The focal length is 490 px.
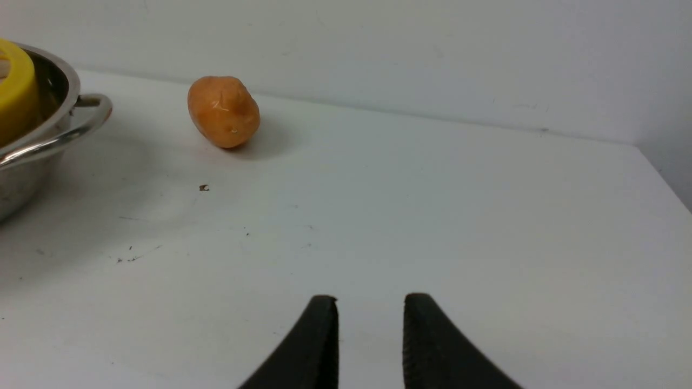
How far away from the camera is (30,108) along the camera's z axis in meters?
0.347

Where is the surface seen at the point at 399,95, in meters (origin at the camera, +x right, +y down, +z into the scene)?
(0.051, -0.129, 0.587)

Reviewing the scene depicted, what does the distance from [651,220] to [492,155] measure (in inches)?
6.34

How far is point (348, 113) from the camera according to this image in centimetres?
57.9

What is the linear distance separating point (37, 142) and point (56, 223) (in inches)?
3.25

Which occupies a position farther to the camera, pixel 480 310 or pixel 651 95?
pixel 651 95

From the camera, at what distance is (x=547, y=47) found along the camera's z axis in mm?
535

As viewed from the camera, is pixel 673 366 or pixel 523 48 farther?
pixel 523 48

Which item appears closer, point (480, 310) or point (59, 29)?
point (480, 310)

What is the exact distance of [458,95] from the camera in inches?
22.81

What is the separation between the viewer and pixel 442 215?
0.428 meters

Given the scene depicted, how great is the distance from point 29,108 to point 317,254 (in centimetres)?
22.8

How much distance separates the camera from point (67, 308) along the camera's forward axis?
0.303 meters

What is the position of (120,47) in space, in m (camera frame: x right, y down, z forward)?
(-0.283, -0.186, 0.590)

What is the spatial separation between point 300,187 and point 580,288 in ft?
0.795

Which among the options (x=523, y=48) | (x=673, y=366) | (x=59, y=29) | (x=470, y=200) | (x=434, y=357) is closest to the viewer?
(x=434, y=357)

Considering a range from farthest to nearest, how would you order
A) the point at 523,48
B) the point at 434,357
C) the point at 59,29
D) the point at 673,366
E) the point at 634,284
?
the point at 59,29 > the point at 523,48 > the point at 634,284 > the point at 673,366 > the point at 434,357

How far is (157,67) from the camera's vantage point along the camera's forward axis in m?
0.600

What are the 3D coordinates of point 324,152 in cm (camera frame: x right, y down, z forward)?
(-3.3, -5.2, 49.8)

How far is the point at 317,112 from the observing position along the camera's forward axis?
1.878 feet

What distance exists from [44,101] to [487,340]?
389mm

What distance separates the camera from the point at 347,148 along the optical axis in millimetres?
509

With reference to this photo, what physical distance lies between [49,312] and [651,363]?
378mm
